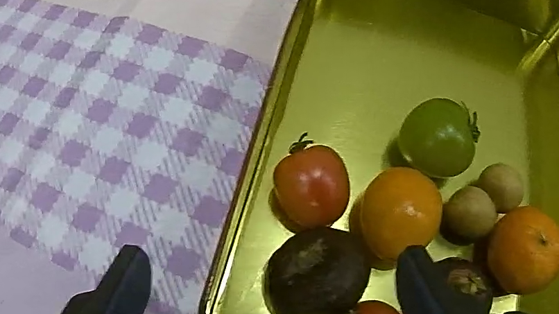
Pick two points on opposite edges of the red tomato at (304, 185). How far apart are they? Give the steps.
Real size ~ 3.2 cm
Edge pixels: (273, 183), (350, 189)
Size in pixels = sqrt((350 - 273)**2 + (189 - 183)**2) = 77 px
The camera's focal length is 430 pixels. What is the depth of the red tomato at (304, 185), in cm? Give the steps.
Depth = focal length * real size / size in pixels = 430 * 3.2 / 77 = 17.9 cm
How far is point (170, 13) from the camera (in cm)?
23.8
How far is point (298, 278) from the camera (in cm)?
15.3
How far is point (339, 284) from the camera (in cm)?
14.9
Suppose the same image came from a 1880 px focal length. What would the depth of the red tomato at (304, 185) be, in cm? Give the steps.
Depth = focal length * real size / size in pixels = 1880 * 3.2 / 77 = 78.1 cm
